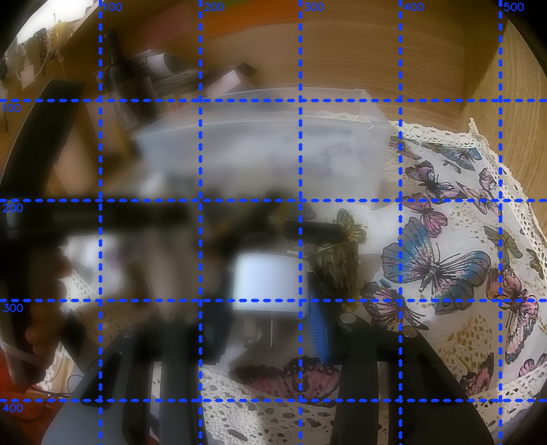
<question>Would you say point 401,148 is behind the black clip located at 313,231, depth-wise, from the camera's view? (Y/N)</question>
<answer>Y</answer>
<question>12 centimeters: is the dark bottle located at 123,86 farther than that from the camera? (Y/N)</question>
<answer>Y</answer>
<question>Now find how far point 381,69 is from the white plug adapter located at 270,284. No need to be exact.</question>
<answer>about 41 centimeters</answer>
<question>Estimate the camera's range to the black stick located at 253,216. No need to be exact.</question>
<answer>about 16 centimeters</answer>
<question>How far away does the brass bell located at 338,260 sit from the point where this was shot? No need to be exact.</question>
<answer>about 11 centimeters</answer>
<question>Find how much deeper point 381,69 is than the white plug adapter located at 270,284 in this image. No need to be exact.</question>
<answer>about 17 centimeters</answer>
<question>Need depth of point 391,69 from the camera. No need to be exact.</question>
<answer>about 25 centimeters</answer>
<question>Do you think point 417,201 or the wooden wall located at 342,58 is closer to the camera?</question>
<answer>point 417,201</answer>
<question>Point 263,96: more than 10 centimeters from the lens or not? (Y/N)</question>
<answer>Y</answer>
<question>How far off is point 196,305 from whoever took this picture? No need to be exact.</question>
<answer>about 13 centimeters</answer>
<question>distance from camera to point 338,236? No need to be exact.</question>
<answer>about 15 centimeters</answer>
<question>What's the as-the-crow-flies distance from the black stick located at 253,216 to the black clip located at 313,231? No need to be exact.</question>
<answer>about 5 centimeters</answer>
